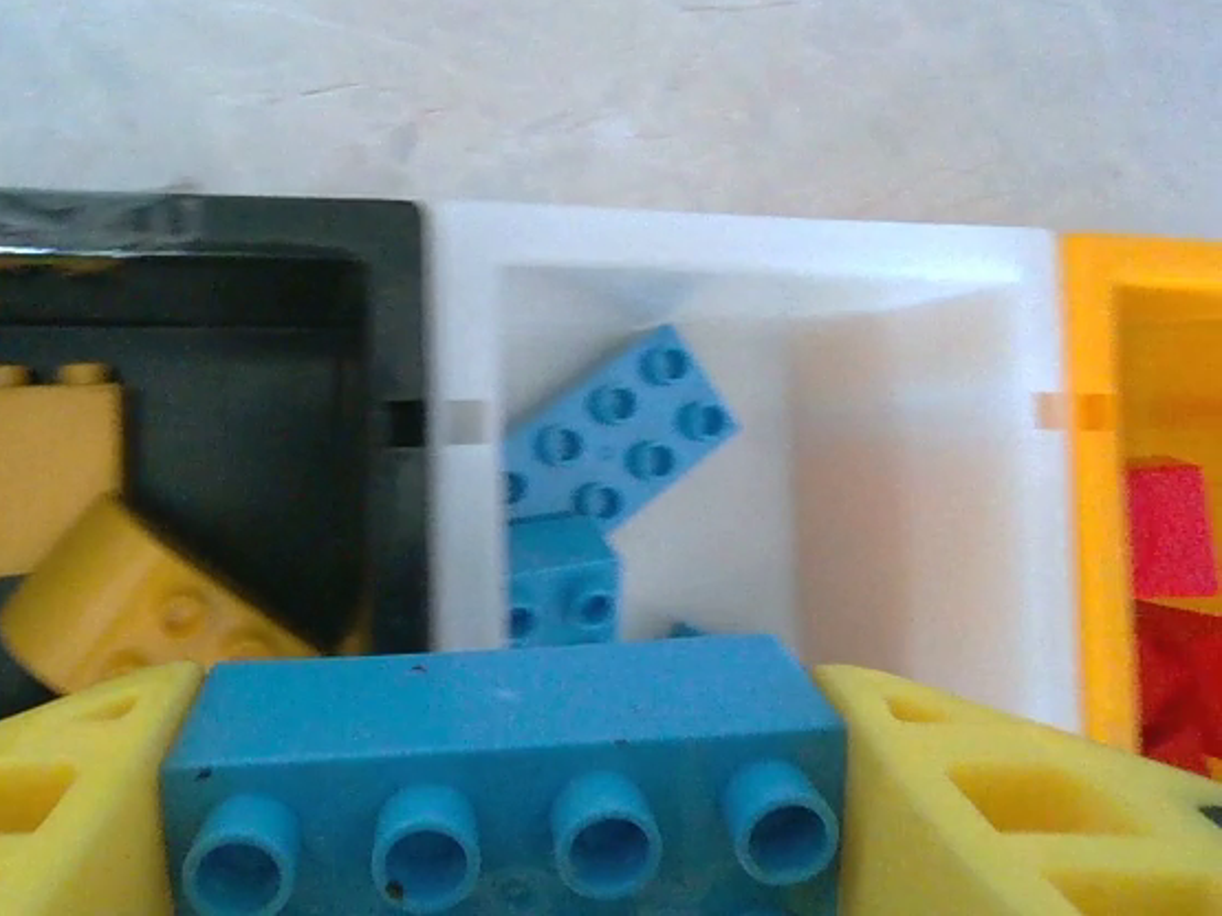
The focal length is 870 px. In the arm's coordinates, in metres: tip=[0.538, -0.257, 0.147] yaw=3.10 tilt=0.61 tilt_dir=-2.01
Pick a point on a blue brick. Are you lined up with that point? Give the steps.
Blue brick: pixel (505, 762)
Going straight down, the gripper lands at: (512, 717)
Offset right in the image: about -0.006 m
Offset up in the image: about 0.001 m
Image right, in the arm's axes = (cos(yaw), sin(yaw)) = (cos(3.10), sin(3.10)) = (-0.999, 0.042)
Image up, in the arm's axes = (-sin(yaw), cos(yaw)) = (-0.042, -0.999)
Move = offset right * image right + offset up * image up = -0.006 * (-0.999, 0.042) + 0.001 * (-0.042, -0.999) = (0.006, -0.001) m
Goal = tip + move = (0.538, -0.257) + (0.006, -0.001) = (0.544, -0.258) m
Length of the move = sqrt(0.006^2 + (-0.001)^2) = 0.006 m
Lined up (within 0.02 m)? 0.006 < 0.02, so yes
